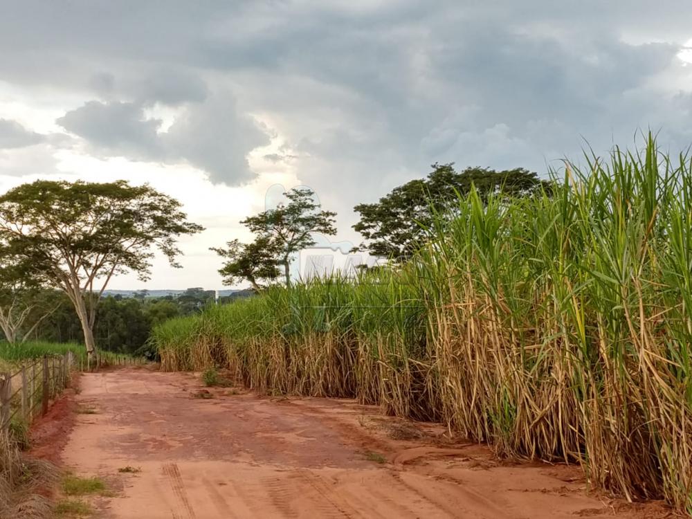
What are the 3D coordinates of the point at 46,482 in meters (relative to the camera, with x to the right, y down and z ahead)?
(-2.29, 1.71, 4.83)

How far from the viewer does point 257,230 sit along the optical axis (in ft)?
94.6

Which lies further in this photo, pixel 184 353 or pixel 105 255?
pixel 105 255

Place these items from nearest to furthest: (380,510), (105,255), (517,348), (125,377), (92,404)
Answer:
(380,510), (517,348), (92,404), (125,377), (105,255)

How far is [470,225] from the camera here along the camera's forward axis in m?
5.64

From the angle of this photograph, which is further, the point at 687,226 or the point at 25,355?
the point at 25,355

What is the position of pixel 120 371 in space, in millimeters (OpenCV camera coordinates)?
(-7568, 3743, 21109)

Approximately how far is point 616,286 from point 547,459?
2.06 meters

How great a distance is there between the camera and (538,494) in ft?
14.6

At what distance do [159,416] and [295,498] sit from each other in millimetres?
4777

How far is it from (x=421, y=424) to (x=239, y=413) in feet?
9.54

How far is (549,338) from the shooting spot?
4.30 meters

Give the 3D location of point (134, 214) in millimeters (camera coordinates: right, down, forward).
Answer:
(-8177, -1753, 24375)

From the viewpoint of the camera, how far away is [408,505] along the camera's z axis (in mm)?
4383

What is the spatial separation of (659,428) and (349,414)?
5.06 metres

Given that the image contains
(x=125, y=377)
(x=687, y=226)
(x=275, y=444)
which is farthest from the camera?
(x=125, y=377)

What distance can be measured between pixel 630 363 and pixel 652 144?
4.46 feet

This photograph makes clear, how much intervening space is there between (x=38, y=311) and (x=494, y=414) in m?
34.5

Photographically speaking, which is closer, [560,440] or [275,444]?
[560,440]

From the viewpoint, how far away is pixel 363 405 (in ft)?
29.5

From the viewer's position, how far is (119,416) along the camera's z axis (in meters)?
8.90

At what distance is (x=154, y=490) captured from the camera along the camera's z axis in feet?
16.0

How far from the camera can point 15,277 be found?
24078 millimetres
